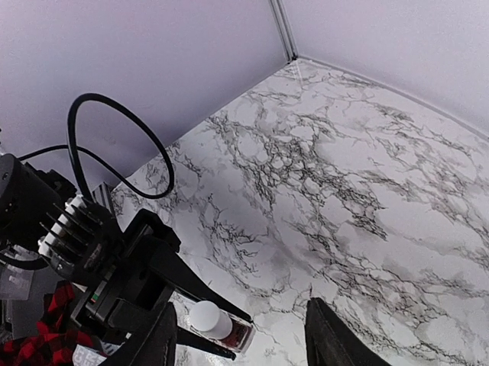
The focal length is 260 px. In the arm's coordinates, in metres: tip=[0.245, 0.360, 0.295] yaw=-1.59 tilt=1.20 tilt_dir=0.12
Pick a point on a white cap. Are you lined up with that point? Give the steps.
White cap: pixel (209, 320)
Going straight down, the gripper lands at: (312, 350)
Offset right in the picture ≈ -0.022 m
Offset up in the picture ≈ 0.003 m
Picture right, in the arm's axes = (cos(yaw), sin(yaw)) = (cos(-1.59), sin(-1.59)) = (-0.019, -1.000)
Picture up, in the arm's axes = (-sin(yaw), cos(yaw)) = (1.000, -0.019)
Move = offset right * picture right + offset up * picture up = -0.022 * (-0.019, -1.000) + 0.003 * (1.000, -0.019) = (0.003, 0.022) m
New position = tip + move = (0.245, 0.360) + (0.003, 0.022) = (0.248, 0.382) m
Distance to move = sqrt(0.003^2 + 0.022^2) = 0.022 m
Lined up (within 0.02 m)? 0.022 >= 0.02, so no
